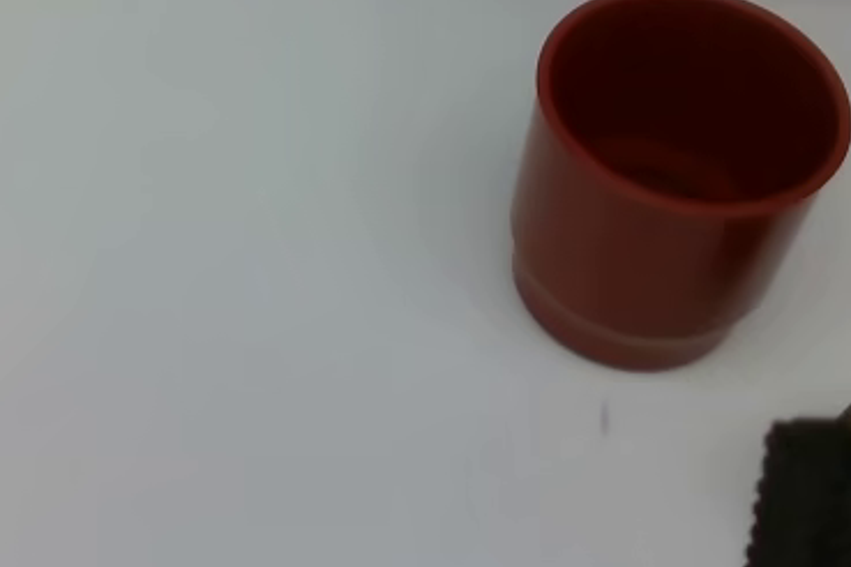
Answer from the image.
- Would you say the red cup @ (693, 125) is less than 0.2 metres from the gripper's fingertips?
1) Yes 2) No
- 2) No
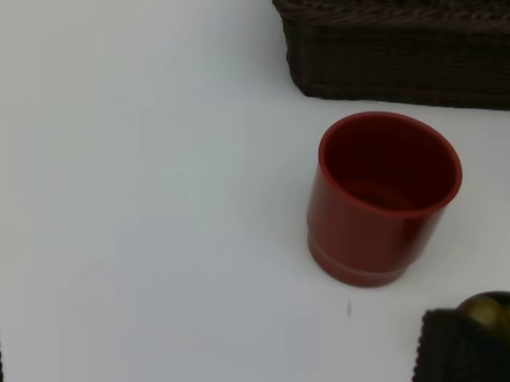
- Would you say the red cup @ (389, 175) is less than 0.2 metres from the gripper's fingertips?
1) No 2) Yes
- 1) No
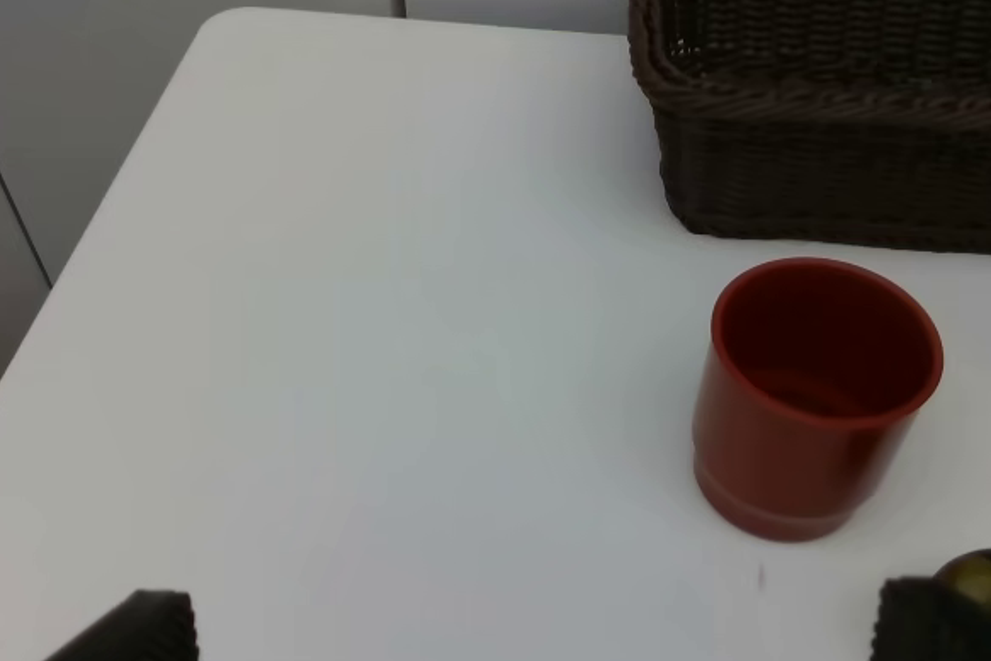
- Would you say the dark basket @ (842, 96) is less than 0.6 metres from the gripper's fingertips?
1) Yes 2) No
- 1) Yes
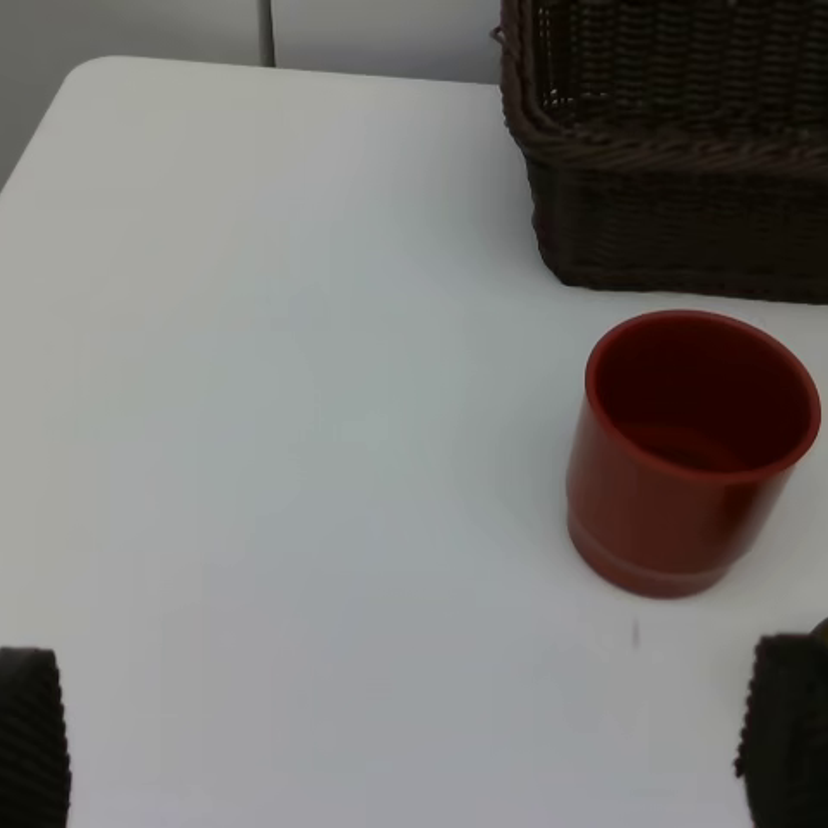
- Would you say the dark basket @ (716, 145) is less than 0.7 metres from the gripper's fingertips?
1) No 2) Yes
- 2) Yes
